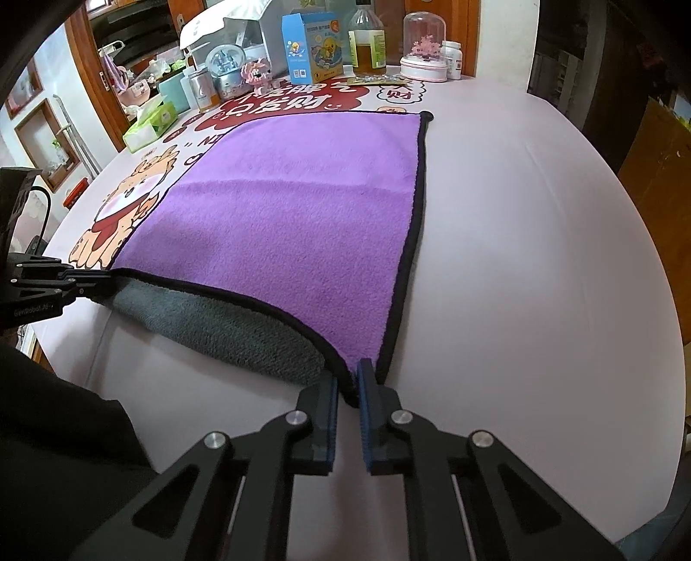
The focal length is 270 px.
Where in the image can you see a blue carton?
(312, 47)

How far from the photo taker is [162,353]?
0.156 meters

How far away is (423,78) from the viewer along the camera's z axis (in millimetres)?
394

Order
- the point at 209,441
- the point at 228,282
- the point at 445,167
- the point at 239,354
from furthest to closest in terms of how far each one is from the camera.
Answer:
the point at 445,167 > the point at 228,282 > the point at 239,354 > the point at 209,441

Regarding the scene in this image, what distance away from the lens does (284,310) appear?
14.5 centimetres

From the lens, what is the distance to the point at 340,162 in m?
0.234

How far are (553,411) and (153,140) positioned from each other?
30.36 inches

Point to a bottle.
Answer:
[367, 41]

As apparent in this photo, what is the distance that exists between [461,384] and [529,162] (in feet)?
0.933

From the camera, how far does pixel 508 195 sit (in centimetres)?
20.3

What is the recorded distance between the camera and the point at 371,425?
7.7 centimetres

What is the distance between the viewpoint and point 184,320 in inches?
6.21

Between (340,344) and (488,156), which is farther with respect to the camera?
(488,156)

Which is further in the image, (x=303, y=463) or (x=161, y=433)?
(x=161, y=433)

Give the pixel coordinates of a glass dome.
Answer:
(426, 47)

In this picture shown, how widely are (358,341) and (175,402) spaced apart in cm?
12.9

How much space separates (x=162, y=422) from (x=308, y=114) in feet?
1.308

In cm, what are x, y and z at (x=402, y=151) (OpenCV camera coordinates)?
(5.8, -14.9, 23.8)

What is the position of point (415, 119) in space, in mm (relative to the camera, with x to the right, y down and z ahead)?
(89, -228, 276)

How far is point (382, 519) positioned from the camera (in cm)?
9.9
